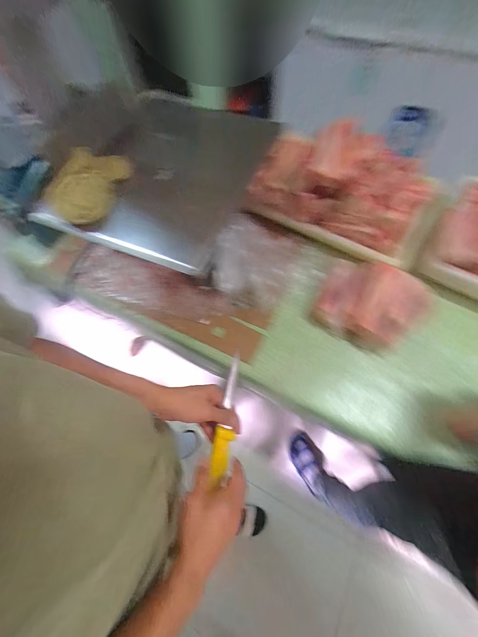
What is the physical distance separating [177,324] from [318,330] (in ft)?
1.33

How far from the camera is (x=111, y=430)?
31.5 centimetres

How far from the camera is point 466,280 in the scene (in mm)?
700

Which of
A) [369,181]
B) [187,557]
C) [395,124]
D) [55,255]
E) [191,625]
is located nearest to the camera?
[187,557]

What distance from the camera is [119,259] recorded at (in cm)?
83.4

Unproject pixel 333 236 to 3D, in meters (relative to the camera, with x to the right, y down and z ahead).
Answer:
(0.294, -0.256, 0.791)

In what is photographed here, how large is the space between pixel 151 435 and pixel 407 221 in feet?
2.79

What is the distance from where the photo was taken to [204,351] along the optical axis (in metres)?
0.71

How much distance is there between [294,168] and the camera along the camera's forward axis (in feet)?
2.43

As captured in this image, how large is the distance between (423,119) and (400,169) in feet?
5.26

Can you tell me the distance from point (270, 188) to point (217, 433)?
68.3 cm

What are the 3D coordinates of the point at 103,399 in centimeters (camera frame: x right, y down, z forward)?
(-17.1, 10.2, 32.0)

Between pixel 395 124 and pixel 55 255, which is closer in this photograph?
pixel 55 255

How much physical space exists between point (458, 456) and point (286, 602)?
1.17 m

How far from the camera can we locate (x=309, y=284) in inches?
29.46

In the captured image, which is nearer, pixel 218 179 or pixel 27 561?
pixel 27 561

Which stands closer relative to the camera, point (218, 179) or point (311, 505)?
point (218, 179)

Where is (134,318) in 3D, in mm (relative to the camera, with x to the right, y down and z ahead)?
(-316, 1, 767)

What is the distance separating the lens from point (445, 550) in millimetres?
621

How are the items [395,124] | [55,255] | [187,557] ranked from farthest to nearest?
[395,124], [55,255], [187,557]

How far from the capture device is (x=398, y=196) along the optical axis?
724mm

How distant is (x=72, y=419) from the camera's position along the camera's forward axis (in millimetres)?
266

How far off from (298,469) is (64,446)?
114.8cm
